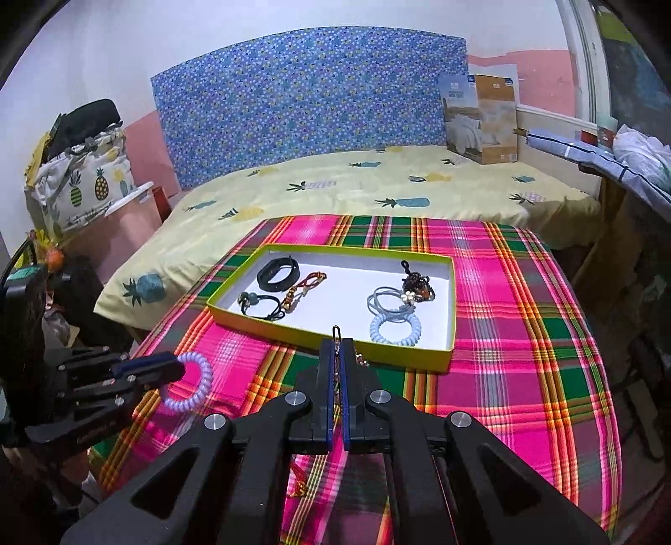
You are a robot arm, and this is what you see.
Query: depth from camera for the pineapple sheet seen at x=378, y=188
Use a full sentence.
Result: The distance between the camera and the pineapple sheet seen at x=378, y=188 comes out to 87.8 centimetres.
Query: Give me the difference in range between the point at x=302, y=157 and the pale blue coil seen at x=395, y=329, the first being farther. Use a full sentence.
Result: Measured from the camera, the point at x=302, y=157 sits behind the pale blue coil seen at x=395, y=329 by 107.0 centimetres.
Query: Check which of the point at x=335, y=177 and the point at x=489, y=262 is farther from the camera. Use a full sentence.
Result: Of the point at x=335, y=177 and the point at x=489, y=262, the one with the larger depth is the point at x=335, y=177.
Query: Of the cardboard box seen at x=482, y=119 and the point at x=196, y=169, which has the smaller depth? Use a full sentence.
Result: Out of the cardboard box seen at x=482, y=119 and the point at x=196, y=169, closest to the camera is the cardboard box seen at x=482, y=119.
